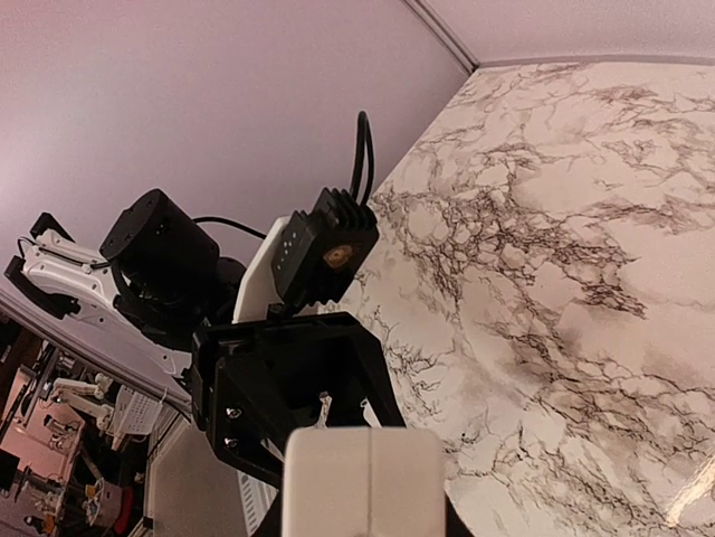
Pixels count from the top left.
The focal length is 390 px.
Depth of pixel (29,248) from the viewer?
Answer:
33.7 cm
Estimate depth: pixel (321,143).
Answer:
72.0 cm
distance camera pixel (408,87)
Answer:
73.6 cm
